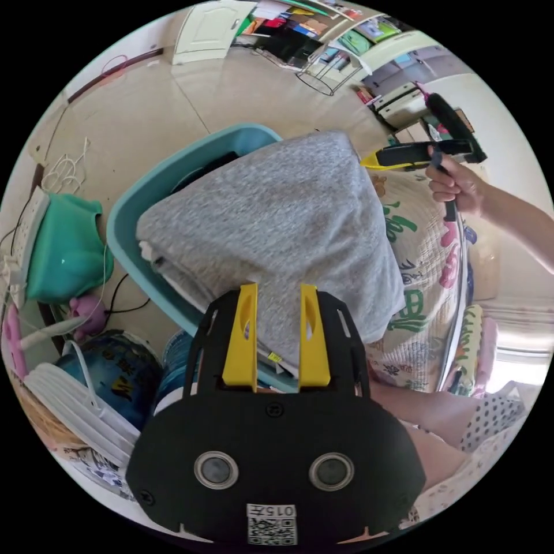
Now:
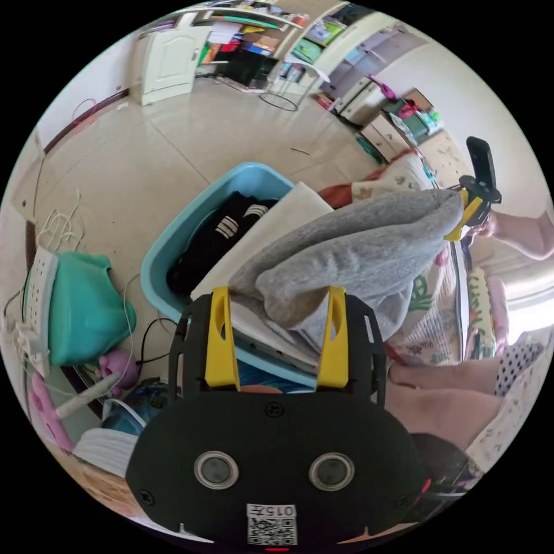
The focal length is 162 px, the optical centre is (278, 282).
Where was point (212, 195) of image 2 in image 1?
[200, 149]
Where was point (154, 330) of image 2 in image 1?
[128, 282]
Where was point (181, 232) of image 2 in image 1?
[158, 182]
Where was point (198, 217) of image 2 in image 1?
[181, 170]
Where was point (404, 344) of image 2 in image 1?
[382, 362]
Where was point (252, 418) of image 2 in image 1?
on the gripper
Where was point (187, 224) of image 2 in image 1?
[166, 175]
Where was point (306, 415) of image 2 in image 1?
on the gripper
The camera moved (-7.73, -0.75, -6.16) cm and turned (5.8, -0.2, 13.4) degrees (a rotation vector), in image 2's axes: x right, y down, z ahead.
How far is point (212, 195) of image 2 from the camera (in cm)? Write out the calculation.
Same point in image 1: (200, 149)
Lens distortion: too large to triangulate
Depth: about 37.3 cm
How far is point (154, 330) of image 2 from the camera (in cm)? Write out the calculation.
Same point in image 1: (128, 282)
Lens distortion: too large to triangulate
Depth: about 54.3 cm
